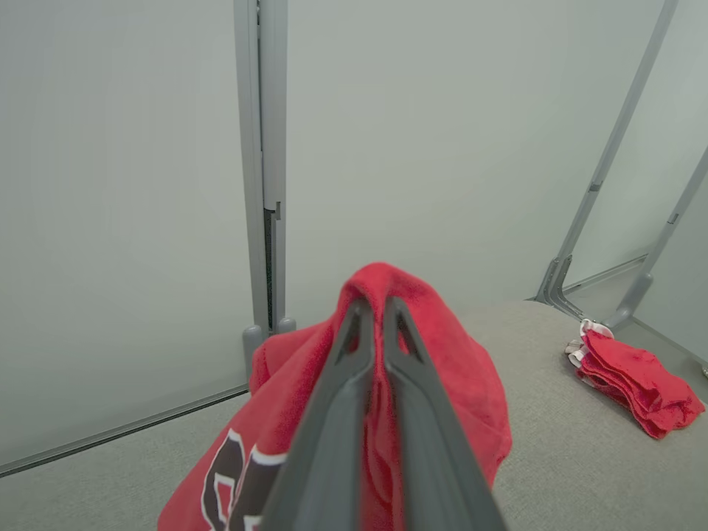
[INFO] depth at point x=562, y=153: 0.930 meters
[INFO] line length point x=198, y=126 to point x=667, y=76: 1.250 meters
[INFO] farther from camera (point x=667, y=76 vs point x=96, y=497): point x=667, y=76
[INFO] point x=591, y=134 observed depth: 0.947 meters
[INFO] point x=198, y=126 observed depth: 0.529 meters
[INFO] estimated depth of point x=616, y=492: 0.346 meters
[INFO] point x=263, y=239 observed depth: 0.668 meters
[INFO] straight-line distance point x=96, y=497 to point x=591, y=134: 1.229 meters
